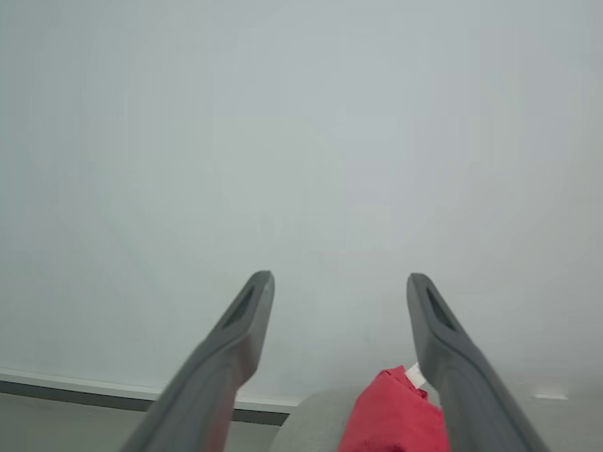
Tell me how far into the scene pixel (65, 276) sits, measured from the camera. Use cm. Around 70.5 cm.
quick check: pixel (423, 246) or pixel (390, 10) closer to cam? That would be pixel (390, 10).
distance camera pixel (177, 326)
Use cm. The camera is 70.9 cm from pixel (177, 326).
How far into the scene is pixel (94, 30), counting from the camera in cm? That's 57.0 cm.
